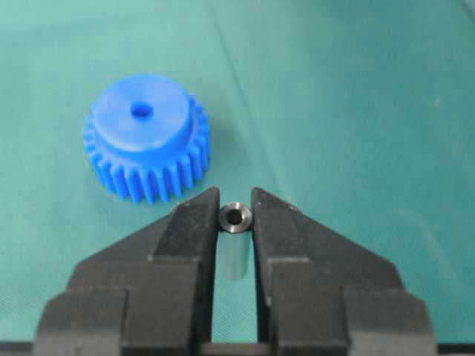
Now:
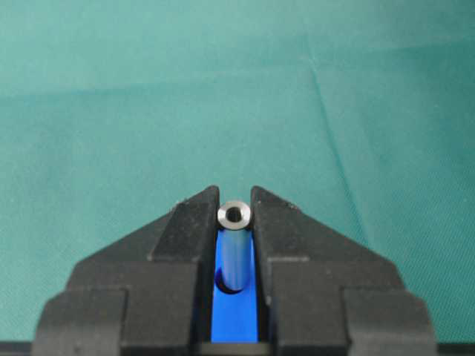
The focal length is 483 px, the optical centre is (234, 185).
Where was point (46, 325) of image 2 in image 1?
on the gripper
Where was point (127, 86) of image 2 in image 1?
[68, 23]
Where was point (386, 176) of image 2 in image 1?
[264, 66]
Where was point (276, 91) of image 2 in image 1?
[183, 19]
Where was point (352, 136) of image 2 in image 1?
[240, 44]
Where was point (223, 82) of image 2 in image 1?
[142, 16]
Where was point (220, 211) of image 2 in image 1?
moved
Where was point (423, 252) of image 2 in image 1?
[288, 110]
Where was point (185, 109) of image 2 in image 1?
[114, 35]
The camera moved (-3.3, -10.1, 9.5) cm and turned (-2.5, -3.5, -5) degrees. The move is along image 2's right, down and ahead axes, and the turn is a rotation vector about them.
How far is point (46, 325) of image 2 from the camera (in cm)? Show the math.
In image 1: it moves with the camera, so can't triangulate
Depth ≈ 7.9 cm
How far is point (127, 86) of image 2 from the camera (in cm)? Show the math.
In image 1: (68, 23)
Lens distortion: small
Corrected for the turn = (68, 23) rotated by (2.5, 3.5, 5) degrees = (113, -10)
Parallax in y = -10 - 86 = -96 px
Pixels from centre = -10 - 185 = -195 px
Depth = (focal length * move down - pixels from centre * move ahead) / parallax = (483 * (-10.1) - (-195) * 9.5) / (-96) = (-4878.3 - (-1852.5)) / (-96) = -3025.8 / (-96) = 31.5 cm
